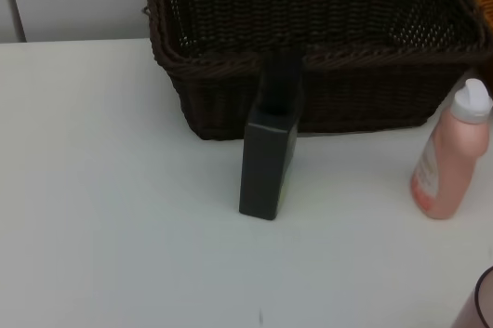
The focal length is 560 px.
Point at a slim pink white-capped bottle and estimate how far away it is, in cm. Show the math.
Location: (459, 140)
Edges: (430, 136), (477, 159)
Span in pixels = √((477 - 430)² + (159 - 136)²) = 52 px
Actual span ≈ 4.2 cm
Depth = focal length × actual span / span in pixels = 560 × 4.2 / 52 = 45.2 cm
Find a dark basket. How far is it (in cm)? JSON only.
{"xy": [388, 53], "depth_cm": 47.3}
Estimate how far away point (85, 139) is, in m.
0.55
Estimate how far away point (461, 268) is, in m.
0.46
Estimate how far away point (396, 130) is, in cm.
56.2
